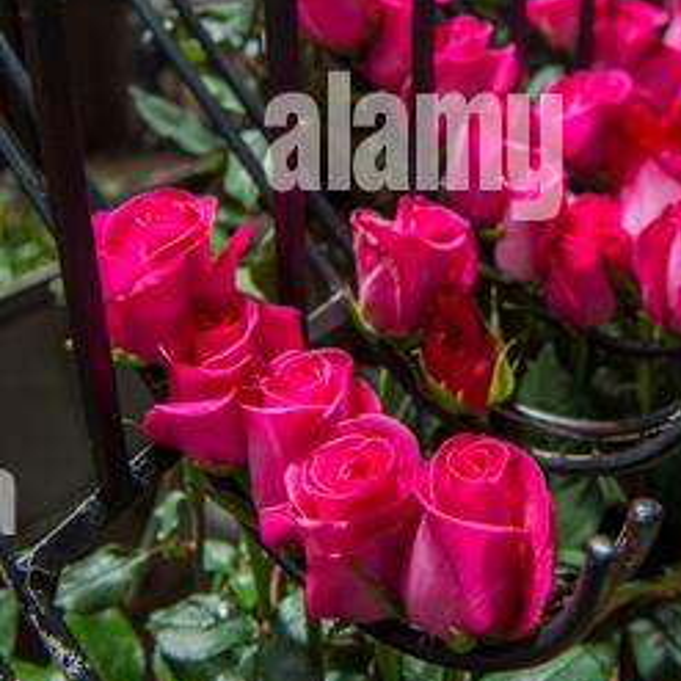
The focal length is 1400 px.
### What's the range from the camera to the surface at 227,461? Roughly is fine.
Approx. 19 inches.

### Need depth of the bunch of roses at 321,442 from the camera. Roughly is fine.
Approx. 18 inches.

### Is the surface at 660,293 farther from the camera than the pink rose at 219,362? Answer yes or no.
Yes.

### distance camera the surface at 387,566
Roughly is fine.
Approx. 18 inches.

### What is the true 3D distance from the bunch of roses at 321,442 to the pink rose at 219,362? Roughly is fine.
Approx. 2 inches.

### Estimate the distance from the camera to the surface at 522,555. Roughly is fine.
Approx. 17 inches.

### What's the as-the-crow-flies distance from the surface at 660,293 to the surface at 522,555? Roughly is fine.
Approx. 6 inches.

